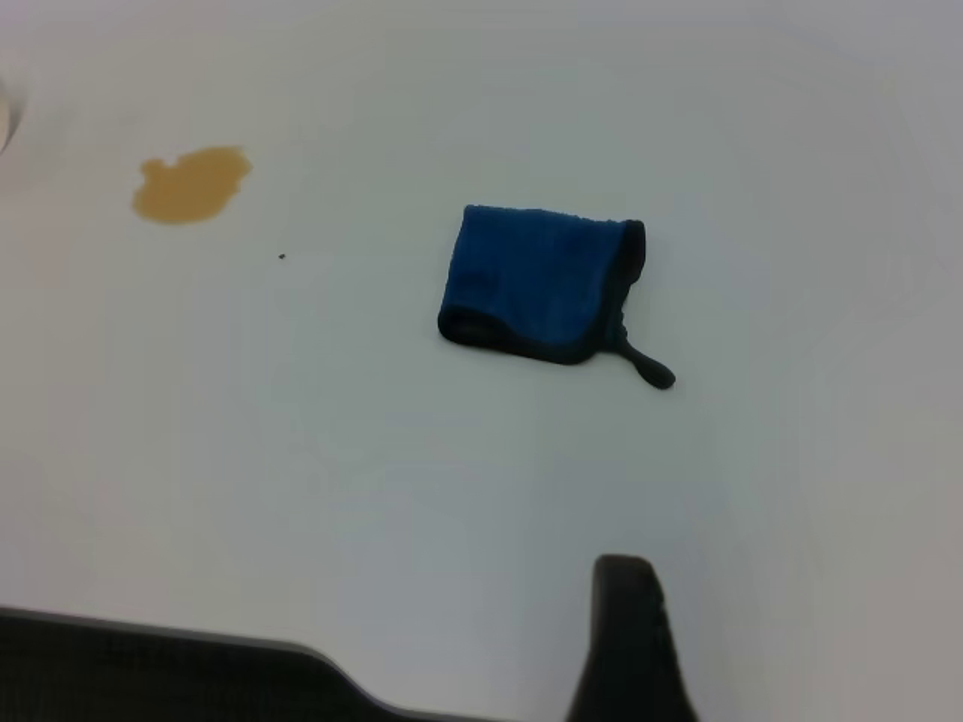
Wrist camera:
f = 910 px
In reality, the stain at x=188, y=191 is 7.3 cm wide.
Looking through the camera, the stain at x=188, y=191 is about 61.4 cm away.
